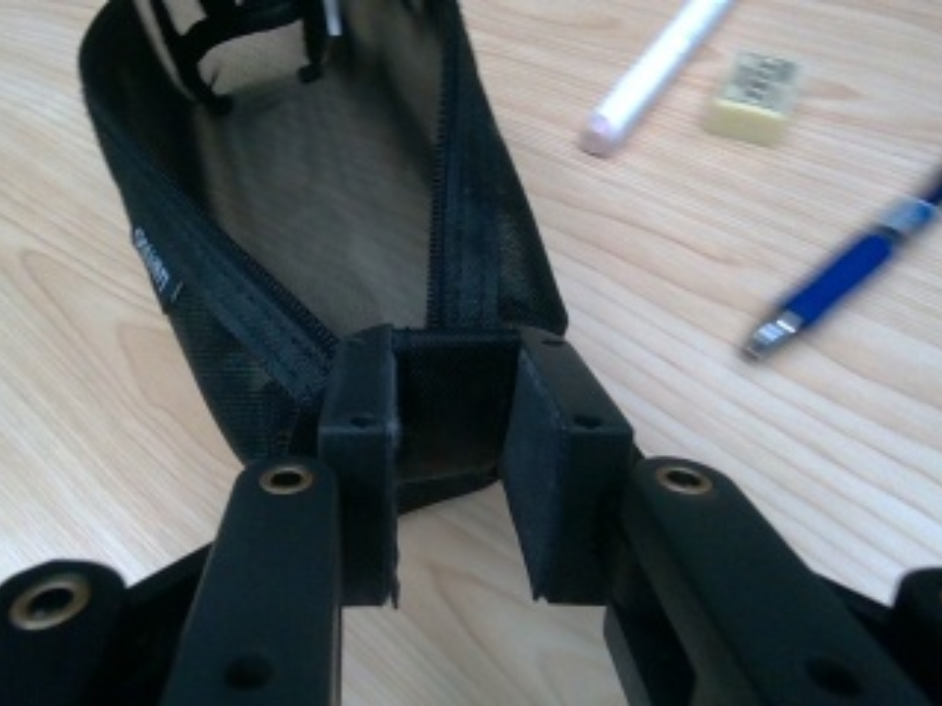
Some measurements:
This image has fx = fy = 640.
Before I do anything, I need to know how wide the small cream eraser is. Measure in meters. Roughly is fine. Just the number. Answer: 0.02
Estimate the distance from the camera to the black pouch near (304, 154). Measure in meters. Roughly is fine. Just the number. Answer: 0.24
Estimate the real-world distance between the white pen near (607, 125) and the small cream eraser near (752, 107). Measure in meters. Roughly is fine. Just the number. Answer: 0.05
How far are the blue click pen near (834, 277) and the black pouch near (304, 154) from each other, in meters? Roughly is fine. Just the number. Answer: 0.17
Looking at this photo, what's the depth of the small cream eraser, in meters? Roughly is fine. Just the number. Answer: 0.21
